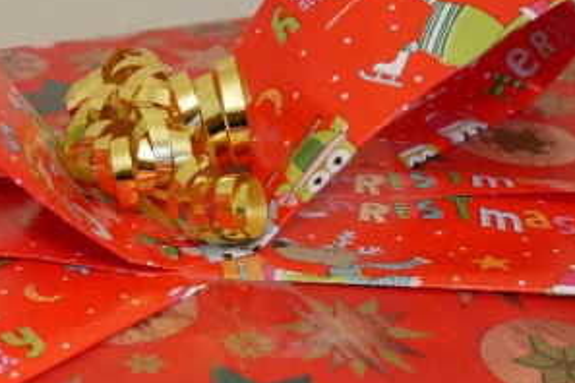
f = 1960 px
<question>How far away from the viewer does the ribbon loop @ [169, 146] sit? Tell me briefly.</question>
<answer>The ribbon loop @ [169, 146] has a depth from the camera of 41.0 centimeters.</answer>
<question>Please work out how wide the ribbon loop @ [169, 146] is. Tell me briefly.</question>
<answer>The width across the ribbon loop @ [169, 146] works out to 5.0 centimeters.</answer>
